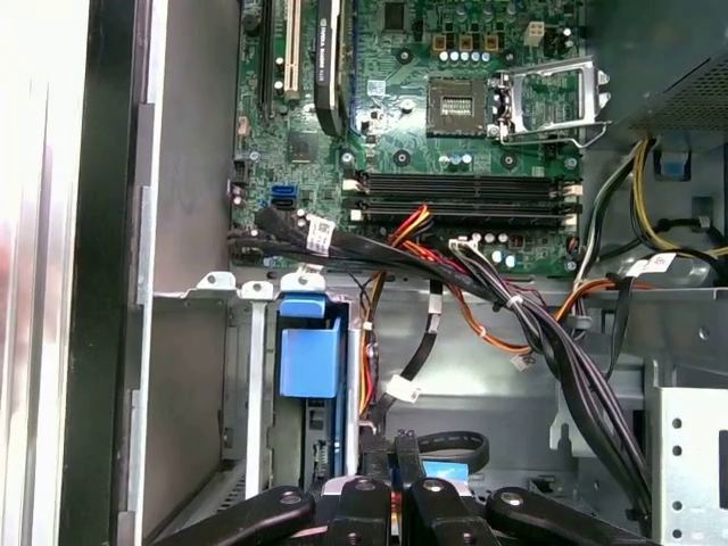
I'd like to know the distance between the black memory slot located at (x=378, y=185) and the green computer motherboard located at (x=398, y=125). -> Approximately 4.8 centimetres.
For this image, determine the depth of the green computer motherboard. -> 31.9 centimetres, roughly.
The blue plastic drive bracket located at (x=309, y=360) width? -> Best guess: 2.3 centimetres.
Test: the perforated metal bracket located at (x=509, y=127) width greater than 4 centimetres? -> yes
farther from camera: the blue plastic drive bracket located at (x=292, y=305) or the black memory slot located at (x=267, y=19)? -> The black memory slot, I'd say.
